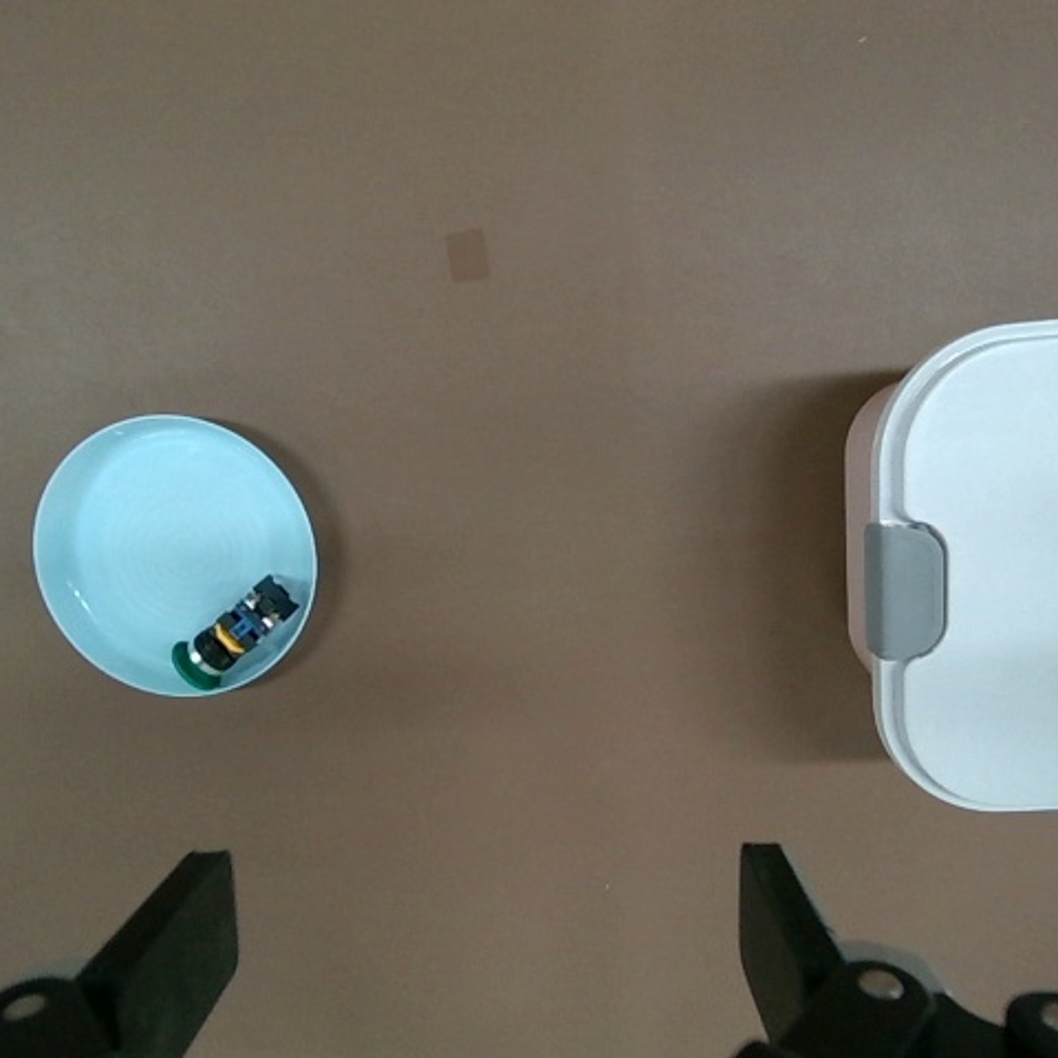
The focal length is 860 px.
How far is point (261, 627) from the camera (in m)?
0.536
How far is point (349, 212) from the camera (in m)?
0.528
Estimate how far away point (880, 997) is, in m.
0.100
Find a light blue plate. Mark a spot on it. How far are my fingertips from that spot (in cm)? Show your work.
Where the fingertips would meet: at (493, 861), depth ≈ 16.4 cm
Light blue plate: at (166, 516), depth ≈ 56.4 cm
Forward = object depth − fingertip depth = 56.4 − 16.4 = 40.0 cm
Right of the fingertips ≈ -24.2 cm
Down from the fingertips ≈ -7.7 cm
Straight-line distance = √(forward² + right² + down²) = √(40.0² + (-24.2)² + (-7.7)²) = 47.4 cm
